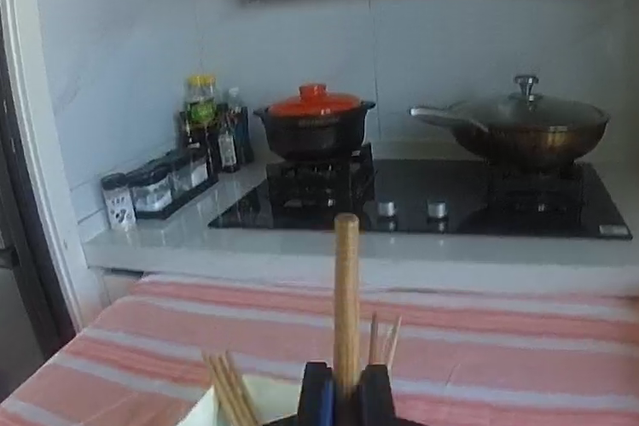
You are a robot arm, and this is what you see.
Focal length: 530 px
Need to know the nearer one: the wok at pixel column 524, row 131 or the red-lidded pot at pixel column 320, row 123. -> the wok
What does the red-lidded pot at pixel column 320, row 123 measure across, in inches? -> 7.9in
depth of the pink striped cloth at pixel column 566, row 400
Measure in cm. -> 52.3cm
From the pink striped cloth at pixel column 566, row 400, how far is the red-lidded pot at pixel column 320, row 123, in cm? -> 67.0cm
